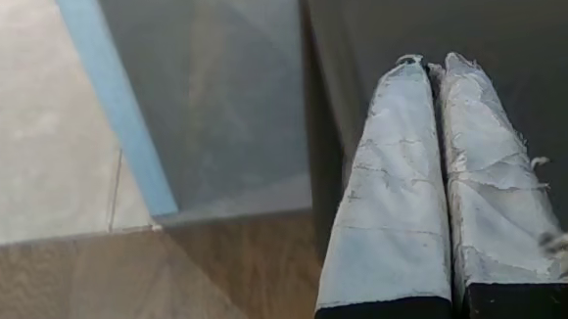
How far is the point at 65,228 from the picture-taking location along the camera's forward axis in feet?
3.270

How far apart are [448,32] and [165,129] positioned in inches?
25.97

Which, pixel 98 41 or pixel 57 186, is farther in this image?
pixel 57 186

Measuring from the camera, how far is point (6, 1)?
1345 mm

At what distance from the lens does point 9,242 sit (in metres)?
0.992

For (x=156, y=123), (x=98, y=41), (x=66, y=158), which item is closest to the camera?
(x=98, y=41)

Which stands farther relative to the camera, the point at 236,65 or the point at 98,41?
the point at 236,65

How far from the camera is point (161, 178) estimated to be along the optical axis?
36.16 inches

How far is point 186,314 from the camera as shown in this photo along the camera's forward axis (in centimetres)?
89.8

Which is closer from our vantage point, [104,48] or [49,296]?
[104,48]

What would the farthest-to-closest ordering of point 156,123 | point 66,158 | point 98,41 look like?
point 66,158 > point 156,123 > point 98,41

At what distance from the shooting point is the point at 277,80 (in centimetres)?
115.0

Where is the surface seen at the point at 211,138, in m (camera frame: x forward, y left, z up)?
(1.078, 0.116, 0.038)

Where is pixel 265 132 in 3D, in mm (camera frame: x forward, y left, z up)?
(1078, 27, 48)

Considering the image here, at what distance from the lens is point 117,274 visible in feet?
3.092

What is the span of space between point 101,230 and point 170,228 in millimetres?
101

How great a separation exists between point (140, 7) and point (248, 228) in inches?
13.79

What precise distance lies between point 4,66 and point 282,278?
0.682 meters

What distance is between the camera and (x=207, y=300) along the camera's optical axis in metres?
0.907

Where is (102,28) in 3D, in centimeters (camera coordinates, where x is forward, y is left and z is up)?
(70.3, 19.1, 14.2)

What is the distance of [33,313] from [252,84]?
1.624ft

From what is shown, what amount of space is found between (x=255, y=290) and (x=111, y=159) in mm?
339

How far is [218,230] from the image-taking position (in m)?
0.970
